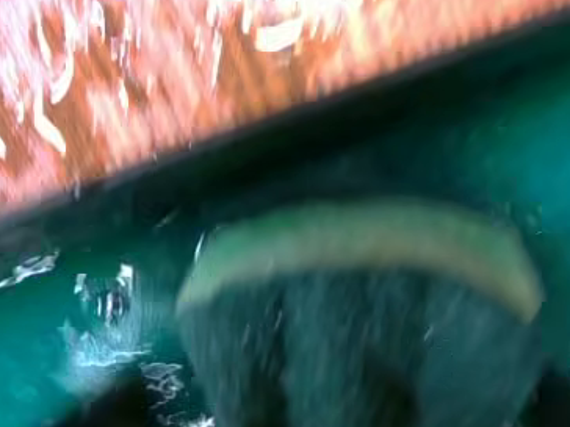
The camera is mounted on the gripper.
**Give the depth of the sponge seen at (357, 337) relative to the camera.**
7.2 centimeters

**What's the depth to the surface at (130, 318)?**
9.9 centimeters

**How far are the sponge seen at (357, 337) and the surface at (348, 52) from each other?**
4.7 centimeters

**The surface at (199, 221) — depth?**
9.0 centimeters

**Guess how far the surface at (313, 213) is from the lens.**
8.1 centimeters

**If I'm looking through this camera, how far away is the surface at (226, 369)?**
8.1 centimeters

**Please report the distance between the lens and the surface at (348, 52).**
8.6 centimeters

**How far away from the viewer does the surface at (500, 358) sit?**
7.5 centimeters

